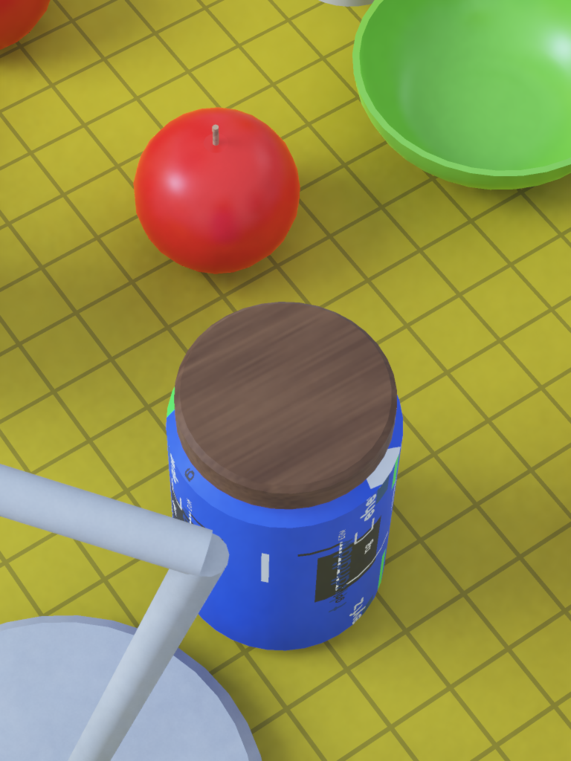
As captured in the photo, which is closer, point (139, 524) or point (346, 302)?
point (139, 524)

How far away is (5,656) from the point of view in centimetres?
69.6

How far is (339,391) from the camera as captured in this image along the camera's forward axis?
63.0 cm

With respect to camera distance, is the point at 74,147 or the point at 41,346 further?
the point at 74,147

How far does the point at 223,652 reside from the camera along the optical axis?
2.356 ft

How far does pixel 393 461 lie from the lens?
639 mm

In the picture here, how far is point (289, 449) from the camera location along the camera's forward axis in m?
0.618

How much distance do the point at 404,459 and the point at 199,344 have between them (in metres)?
0.152

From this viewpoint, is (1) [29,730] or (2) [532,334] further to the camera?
(2) [532,334]

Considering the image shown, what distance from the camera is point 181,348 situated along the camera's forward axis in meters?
0.788

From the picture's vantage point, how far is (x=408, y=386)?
0.780 meters

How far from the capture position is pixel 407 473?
759mm

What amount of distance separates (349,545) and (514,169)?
24.8 cm

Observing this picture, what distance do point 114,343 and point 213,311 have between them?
0.044 meters

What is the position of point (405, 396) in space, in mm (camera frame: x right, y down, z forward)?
(49, 7, 778)

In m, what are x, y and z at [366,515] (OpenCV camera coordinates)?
(0.027, 0.046, 0.643)

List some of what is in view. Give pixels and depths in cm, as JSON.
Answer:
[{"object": "bowl", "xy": [471, 87], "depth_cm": 85.8}]

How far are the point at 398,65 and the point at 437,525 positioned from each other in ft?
0.739
